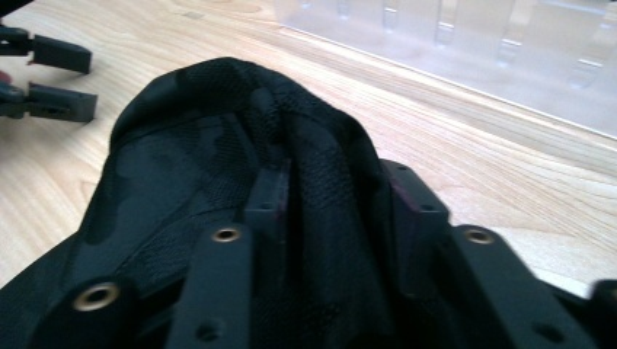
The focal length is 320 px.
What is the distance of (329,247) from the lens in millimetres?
75

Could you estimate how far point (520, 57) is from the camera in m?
0.181

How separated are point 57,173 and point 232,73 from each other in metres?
0.193

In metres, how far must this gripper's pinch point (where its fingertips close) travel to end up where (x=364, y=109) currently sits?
0.124

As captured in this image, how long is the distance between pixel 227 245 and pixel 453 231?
5.0cm

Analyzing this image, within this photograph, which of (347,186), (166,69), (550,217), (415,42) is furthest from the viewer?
(166,69)

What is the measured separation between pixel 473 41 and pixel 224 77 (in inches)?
6.22

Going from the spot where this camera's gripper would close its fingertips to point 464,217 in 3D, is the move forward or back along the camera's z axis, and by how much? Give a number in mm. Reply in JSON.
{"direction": "forward", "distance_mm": 56}

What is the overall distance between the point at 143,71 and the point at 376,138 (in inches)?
8.56

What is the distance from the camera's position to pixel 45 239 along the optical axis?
0.643ft

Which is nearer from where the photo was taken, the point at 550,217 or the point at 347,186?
the point at 347,186

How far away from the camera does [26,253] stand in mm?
192

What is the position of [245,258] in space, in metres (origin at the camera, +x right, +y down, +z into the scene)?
(-0.013, 0.017, 0.063)

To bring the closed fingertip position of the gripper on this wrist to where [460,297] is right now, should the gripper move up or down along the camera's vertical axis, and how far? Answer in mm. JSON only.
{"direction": "down", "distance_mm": 17}

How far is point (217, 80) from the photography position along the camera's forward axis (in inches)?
4.72

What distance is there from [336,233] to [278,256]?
0.015 metres

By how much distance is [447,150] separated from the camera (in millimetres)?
193

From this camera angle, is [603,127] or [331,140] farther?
[603,127]

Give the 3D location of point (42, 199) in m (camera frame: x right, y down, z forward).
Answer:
(-0.181, 0.018, 0.214)

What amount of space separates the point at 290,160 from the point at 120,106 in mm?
227

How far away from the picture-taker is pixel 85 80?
28.7 cm

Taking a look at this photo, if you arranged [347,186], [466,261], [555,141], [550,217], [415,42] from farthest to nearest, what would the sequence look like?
1. [415,42]
2. [555,141]
3. [550,217]
4. [347,186]
5. [466,261]

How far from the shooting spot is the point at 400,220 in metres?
0.082

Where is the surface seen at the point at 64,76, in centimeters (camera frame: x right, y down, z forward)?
(-22.9, -9.2, 29.5)

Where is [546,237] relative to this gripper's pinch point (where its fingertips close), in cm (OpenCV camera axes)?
(11.0, 2.5, 4.5)

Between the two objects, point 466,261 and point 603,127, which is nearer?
point 466,261

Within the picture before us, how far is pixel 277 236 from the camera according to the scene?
0.075 m
